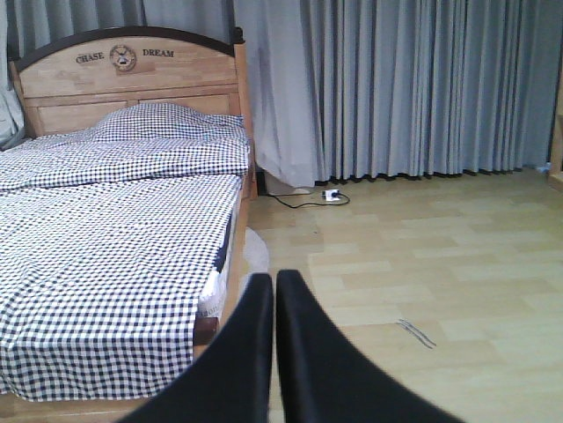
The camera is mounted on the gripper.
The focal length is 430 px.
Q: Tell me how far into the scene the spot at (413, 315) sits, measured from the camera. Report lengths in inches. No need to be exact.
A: 66 inches
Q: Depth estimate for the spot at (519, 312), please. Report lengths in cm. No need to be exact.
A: 151 centimeters
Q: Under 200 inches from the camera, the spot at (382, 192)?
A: Yes
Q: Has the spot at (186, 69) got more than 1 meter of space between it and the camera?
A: Yes
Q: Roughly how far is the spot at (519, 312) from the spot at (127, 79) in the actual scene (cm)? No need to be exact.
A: 240 centimeters
